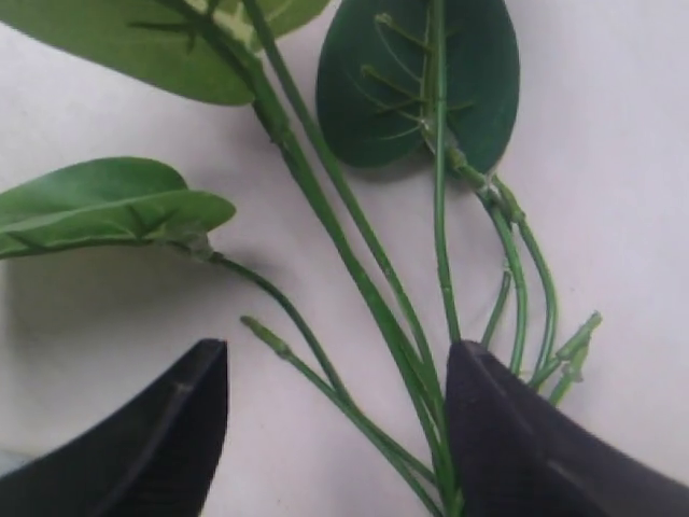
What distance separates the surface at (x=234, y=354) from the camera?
Approx. 7.1 inches
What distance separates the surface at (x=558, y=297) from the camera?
Approx. 7.9 inches
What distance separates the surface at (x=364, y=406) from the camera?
Approx. 7.4 inches
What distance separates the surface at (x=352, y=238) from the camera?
Approx. 7.4 inches
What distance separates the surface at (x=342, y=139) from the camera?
Approx. 7.3 inches
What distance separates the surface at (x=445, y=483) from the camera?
Approx. 6.7 inches
